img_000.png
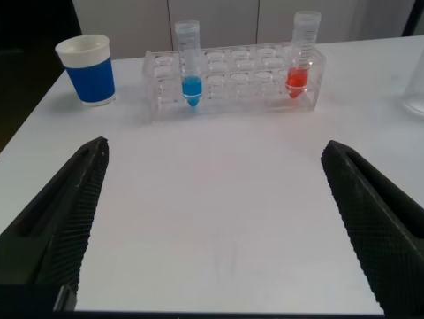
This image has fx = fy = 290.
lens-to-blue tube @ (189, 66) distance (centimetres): 38.1
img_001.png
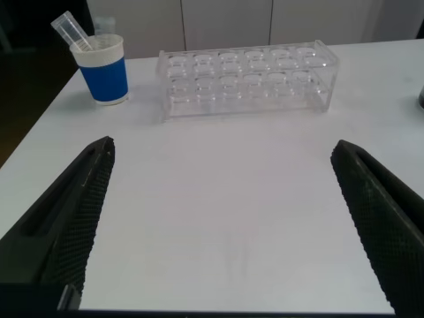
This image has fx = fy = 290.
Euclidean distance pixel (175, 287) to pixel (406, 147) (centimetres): 30.8
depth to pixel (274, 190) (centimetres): 30.3
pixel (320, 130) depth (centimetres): 38.1
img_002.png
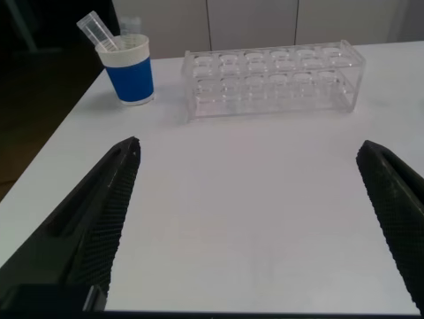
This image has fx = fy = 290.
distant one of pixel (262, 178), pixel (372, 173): pixel (262, 178)
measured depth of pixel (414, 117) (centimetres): 37.4
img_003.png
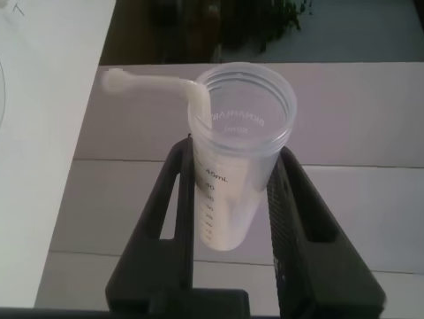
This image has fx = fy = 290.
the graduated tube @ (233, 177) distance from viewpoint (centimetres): 10.7
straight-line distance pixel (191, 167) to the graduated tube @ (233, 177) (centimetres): 1.7
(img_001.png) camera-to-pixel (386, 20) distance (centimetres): 121.6
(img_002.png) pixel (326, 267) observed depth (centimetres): 23.0
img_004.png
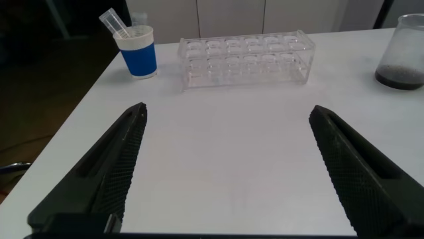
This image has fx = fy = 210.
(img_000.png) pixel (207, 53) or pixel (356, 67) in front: pixel (207, 53)
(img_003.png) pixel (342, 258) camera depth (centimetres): 7.3
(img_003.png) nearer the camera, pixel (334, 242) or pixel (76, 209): pixel (334, 242)
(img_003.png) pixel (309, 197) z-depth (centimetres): 9.3
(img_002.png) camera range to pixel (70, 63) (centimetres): 269.4
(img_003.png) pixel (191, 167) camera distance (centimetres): 11.2
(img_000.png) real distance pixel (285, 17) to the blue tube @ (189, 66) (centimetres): 101.7
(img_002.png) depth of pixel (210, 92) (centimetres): 39.5
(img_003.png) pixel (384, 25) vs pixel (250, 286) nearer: pixel (250, 286)
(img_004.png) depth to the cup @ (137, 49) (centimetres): 41.1
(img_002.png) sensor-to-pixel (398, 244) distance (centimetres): 8.7
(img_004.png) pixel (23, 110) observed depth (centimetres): 178.5
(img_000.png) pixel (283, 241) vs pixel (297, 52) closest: pixel (283, 241)
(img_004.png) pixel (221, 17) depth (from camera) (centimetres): 128.6
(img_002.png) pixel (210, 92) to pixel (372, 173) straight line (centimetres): 31.2
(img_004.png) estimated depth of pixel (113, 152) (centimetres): 8.2
